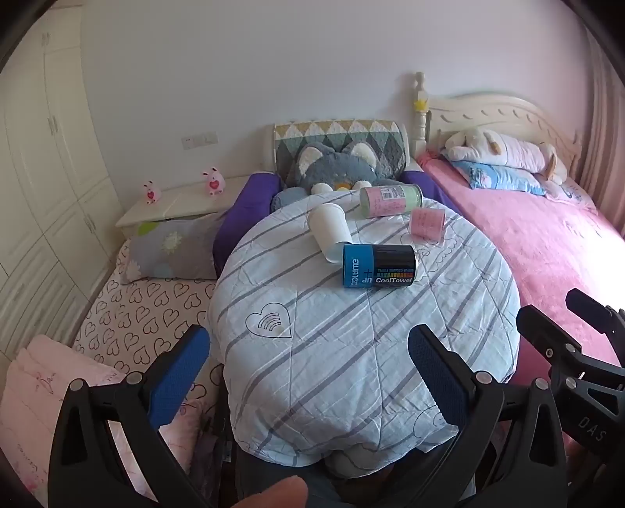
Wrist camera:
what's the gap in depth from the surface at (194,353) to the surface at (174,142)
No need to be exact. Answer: 118 centimetres
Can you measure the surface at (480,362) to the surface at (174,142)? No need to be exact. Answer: 175 centimetres
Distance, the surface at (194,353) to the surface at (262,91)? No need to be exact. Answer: 140 centimetres
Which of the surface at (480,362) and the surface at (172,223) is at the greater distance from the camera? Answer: The surface at (172,223)
